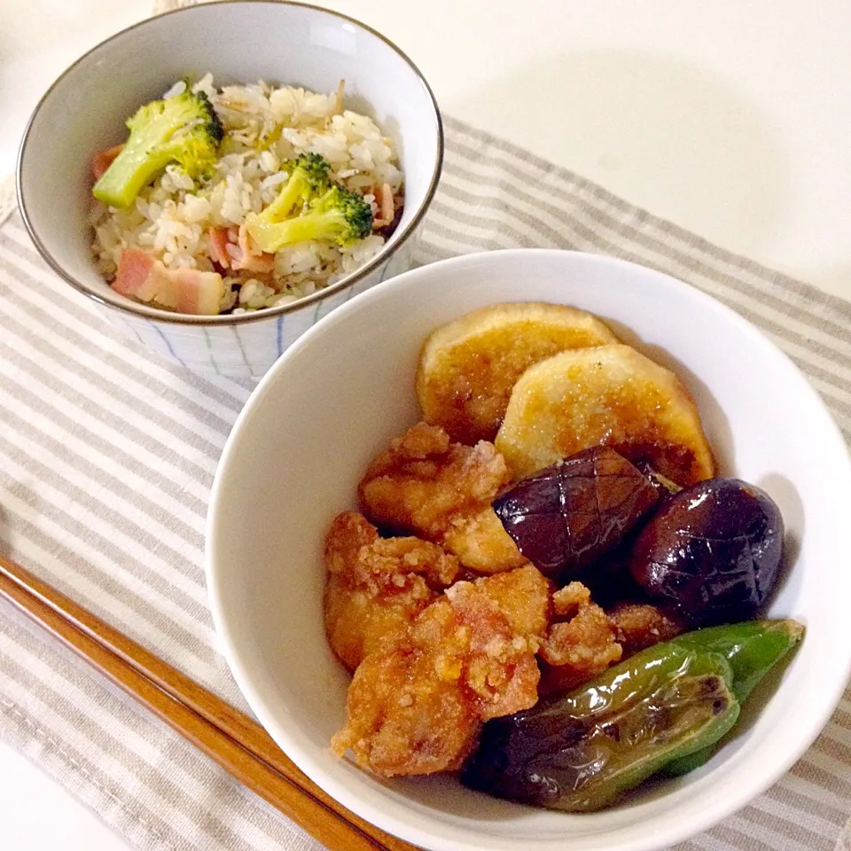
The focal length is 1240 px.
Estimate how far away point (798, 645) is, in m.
0.266
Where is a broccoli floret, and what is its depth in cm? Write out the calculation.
Position in the image: (162, 145)
Opposite edges: (95, 197), (212, 106)
Size in pixels = √((212 − 95)² + (197 − 106)²) = 148 px
Actual size ≈ 4.4 cm
Depth = focal length × actual size / size in pixels = 1240 × 4.4 / 148 = 36.9 cm
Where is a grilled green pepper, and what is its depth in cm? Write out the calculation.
Position in the image: (607, 729)
Opposite edges: (469, 785), (732, 679)
Size in pixels = √((732 − 469)² + (785 − 679)²) = 284 px
Actual size ≈ 6.1 cm
Depth = focal length × actual size / size in pixels = 1240 × 6.1 / 284 = 26.6 cm
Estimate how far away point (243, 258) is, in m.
0.355
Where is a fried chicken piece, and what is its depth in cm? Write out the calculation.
Position in the image: (448, 676)
Opposite edges: (358, 763), (548, 582)
Size in pixels = √((548 − 358)² + (763 − 582)²) = 262 px
Actual size ≈ 5.7 cm
Depth = focal length × actual size / size in pixels = 1240 × 5.7 / 262 = 27.0 cm
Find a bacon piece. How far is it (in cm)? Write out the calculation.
Position in the image: (167, 284)
Opposite edges: (118, 269), (221, 300)
Size in pixels = √((221 − 118)² + (300 − 269)²) = 108 px
Actual size ≈ 3.0 cm
Depth = focal length × actual size / size in pixels = 1240 × 3.0 / 108 = 34.4 cm
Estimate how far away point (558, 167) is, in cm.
40.7
